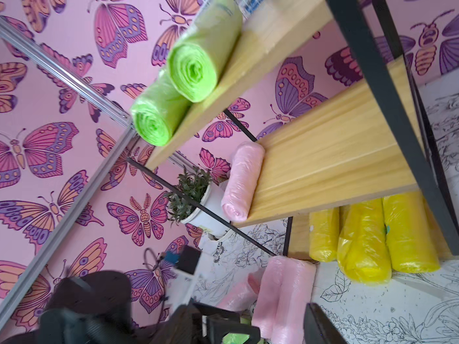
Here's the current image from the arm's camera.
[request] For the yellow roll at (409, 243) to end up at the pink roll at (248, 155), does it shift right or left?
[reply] left
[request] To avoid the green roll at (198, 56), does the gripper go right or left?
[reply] right
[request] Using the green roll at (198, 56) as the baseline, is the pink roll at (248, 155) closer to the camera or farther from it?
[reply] farther
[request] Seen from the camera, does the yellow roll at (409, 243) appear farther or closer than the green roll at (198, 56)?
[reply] farther
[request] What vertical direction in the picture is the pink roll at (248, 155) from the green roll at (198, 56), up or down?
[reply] down
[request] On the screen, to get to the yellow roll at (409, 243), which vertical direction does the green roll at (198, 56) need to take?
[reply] down
